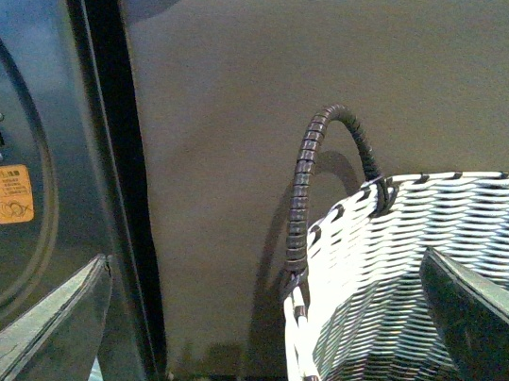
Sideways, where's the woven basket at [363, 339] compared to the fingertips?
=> 141 mm to the right.
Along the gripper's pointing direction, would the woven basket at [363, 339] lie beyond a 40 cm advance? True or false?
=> False.
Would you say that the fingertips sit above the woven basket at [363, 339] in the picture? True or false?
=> True.
